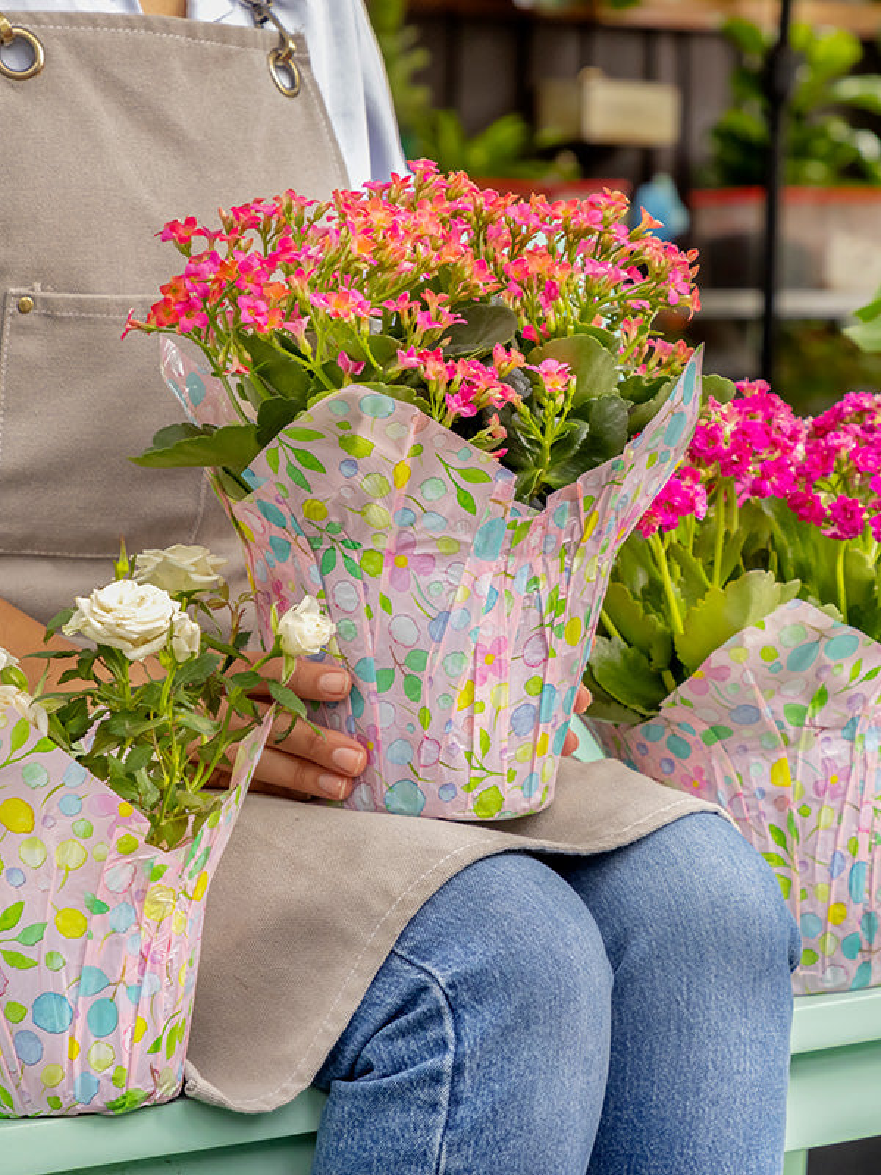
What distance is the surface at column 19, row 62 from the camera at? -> Roughly 113 centimetres
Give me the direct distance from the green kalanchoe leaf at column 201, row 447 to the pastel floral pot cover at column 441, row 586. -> Roughly 13 centimetres
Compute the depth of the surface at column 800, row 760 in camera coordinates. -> Roughly 110 centimetres
